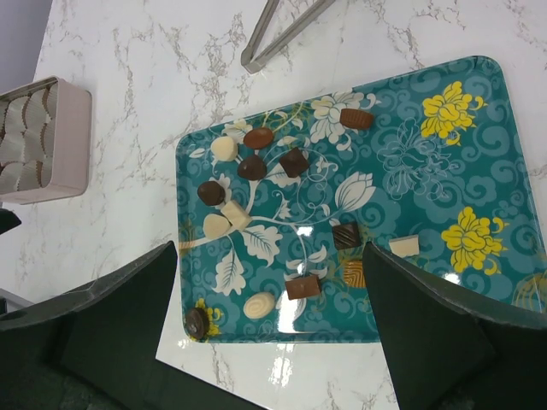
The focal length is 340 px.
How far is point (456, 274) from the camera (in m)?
0.312
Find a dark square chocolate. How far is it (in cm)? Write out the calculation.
Pixel: (293, 161)
Opposite edges: (287, 153), (301, 173)
Apparent size = √((301 - 287)² + (173 - 153)²) = 24 px
True size ≈ 2.7 cm
Distance = focal length · true size / apparent size = 340 · 2.7 / 24 = 38.3 cm
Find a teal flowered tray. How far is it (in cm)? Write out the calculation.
Pixel: (436, 172)
Opposite edges: (179, 241), (528, 180)
Apparent size = √((528 - 179)² + (241 - 180)²) = 354 px
True size ≈ 37.7 cm
Distance = focal length · true size / apparent size = 340 · 37.7 / 354 = 36.2 cm
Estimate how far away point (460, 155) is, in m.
0.324
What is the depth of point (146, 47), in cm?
51.9
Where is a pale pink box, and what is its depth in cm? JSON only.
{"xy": [73, 121], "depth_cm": 51.6}
